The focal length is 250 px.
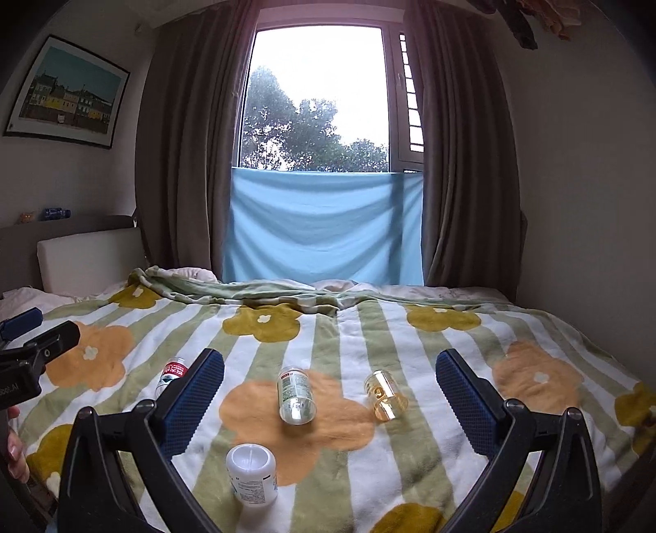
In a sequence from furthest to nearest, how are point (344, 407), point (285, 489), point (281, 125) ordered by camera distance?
point (281, 125) > point (344, 407) > point (285, 489)

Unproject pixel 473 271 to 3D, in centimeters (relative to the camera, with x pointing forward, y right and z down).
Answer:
(117.9, 76.7, -4.5)

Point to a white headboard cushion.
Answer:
(88,258)

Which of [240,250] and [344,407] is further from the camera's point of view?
[240,250]

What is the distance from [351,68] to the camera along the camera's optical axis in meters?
1.124

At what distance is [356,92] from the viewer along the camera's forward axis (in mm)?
1169

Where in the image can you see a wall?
(581, 205)

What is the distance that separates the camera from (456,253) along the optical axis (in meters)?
1.156

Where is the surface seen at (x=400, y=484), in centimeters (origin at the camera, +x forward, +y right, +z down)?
(24.2, 9.6, 27.2)

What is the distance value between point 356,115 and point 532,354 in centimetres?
140.1

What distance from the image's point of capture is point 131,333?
1.759 ft

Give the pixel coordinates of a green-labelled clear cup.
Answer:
(295, 394)

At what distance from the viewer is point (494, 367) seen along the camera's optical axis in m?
0.477

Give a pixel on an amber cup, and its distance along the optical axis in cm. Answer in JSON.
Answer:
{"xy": [385, 395], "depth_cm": 38.0}

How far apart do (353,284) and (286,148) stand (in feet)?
2.735

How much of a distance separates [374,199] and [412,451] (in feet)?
3.935

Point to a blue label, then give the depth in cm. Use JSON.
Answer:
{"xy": [252, 474], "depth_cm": 20.8}

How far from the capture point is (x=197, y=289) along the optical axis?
2.873ft

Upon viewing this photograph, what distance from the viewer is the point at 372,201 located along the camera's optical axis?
4.198 feet

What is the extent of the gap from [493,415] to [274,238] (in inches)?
52.18

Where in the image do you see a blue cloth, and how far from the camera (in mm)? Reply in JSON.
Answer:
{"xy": [324, 226], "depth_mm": 1303}

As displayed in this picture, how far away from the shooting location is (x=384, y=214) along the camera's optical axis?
4.249 ft

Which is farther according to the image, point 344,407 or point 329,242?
point 329,242
